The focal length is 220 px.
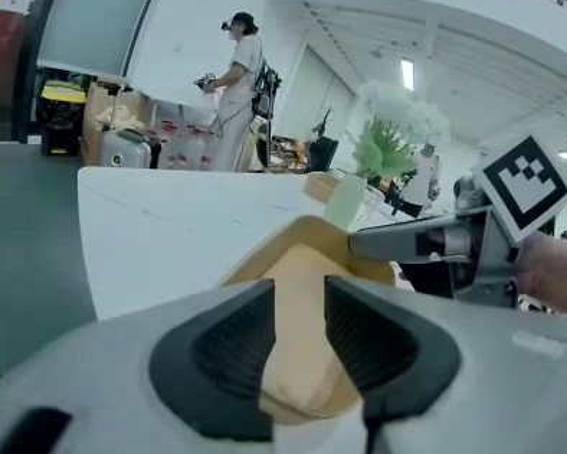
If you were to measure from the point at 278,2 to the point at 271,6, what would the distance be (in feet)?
0.514

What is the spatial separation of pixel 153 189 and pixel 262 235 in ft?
0.626

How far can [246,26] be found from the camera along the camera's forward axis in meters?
1.319

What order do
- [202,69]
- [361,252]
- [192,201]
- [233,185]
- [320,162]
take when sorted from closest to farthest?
1. [361,252]
2. [192,201]
3. [233,185]
4. [202,69]
5. [320,162]

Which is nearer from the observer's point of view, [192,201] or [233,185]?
[192,201]

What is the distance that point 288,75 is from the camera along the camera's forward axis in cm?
297.6

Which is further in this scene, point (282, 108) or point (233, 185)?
point (282, 108)

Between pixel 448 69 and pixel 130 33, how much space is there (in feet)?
14.009

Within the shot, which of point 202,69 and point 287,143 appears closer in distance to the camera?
point 202,69

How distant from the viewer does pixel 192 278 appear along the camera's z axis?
0.220 meters

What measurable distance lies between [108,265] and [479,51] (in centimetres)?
343.0

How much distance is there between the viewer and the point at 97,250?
0.189 metres

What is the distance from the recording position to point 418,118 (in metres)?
0.224

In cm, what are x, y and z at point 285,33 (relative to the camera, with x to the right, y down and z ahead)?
(0.0, -278.4, 237.9)

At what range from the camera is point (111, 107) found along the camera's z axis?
1200 millimetres

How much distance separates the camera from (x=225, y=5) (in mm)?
1564

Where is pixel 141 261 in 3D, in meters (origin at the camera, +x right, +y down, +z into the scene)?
(-0.144, 0.041, 0.208)

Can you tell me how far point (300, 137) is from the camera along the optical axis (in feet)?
14.830

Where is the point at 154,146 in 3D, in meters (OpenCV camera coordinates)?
(-0.730, -0.418, 1.064)

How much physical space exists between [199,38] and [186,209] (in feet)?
8.097

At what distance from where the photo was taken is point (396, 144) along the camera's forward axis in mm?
280

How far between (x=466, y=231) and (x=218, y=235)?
0.917ft

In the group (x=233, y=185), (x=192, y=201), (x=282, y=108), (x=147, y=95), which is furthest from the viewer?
(x=282, y=108)
